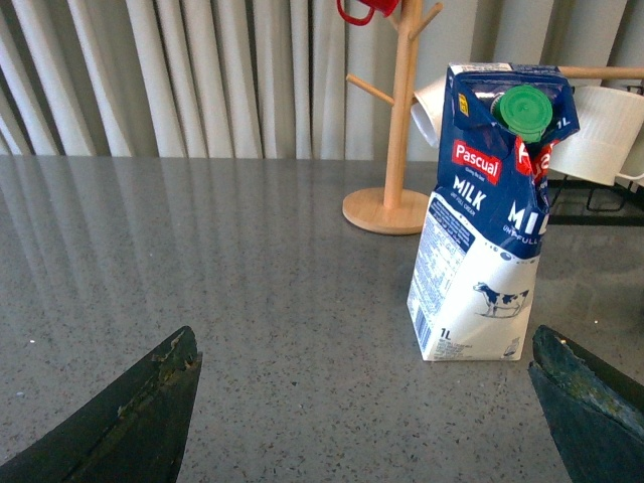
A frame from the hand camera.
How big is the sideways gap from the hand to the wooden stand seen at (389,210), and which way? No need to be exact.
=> right 77 millimetres
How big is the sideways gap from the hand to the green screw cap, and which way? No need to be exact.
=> right 105 millimetres
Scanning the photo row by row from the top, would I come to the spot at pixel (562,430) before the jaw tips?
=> no
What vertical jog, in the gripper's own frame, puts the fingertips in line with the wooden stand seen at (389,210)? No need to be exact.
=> down 144 millimetres
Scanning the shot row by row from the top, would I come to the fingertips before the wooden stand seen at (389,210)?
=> no
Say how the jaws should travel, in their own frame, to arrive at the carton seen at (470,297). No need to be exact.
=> right 87 millimetres, then down 87 millimetres, then forward 130 millimetres
